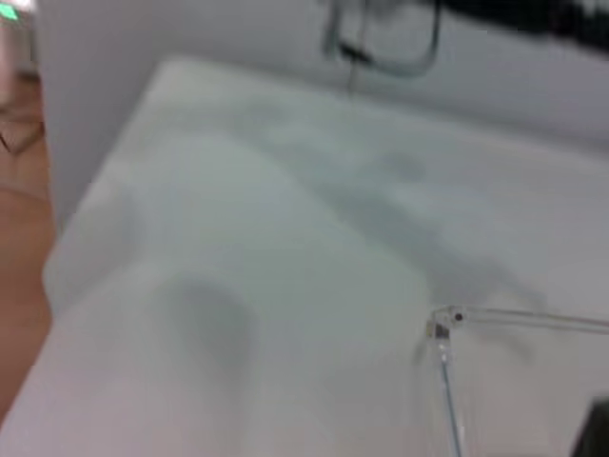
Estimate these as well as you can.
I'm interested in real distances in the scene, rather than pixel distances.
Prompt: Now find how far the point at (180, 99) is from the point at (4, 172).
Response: Approx. 51.6 inches.

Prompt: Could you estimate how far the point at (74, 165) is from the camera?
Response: Approx. 32.2 inches.

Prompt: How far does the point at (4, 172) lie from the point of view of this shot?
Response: Approx. 65.8 inches.

